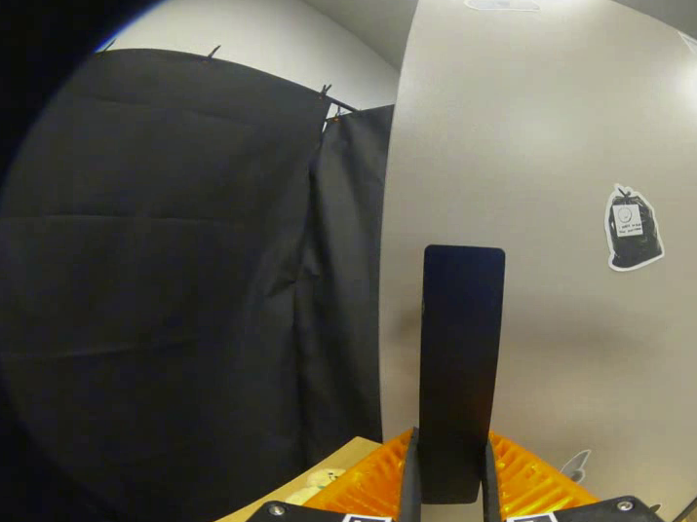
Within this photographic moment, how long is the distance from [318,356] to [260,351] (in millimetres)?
219

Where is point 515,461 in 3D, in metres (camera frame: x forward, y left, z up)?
(0.083, -0.055, -0.085)

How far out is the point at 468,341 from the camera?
103 millimetres

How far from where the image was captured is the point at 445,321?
105 mm

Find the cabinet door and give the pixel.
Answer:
(585, 259)

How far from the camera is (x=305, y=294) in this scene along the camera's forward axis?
1204mm

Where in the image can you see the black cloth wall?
(154, 277)

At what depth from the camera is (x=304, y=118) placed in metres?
1.310

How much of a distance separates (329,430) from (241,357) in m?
0.461

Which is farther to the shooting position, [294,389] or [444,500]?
[294,389]

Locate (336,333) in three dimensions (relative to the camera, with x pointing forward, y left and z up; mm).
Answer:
(1122, 50, -291)

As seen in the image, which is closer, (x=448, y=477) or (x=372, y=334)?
(x=448, y=477)

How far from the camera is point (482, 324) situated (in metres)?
0.102

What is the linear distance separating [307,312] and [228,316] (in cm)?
30.5

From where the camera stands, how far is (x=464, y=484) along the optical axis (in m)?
0.100

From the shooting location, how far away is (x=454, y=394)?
0.103 metres

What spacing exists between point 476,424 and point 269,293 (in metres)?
1.113

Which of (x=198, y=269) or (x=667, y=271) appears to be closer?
(x=667, y=271)

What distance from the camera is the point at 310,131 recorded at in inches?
52.51
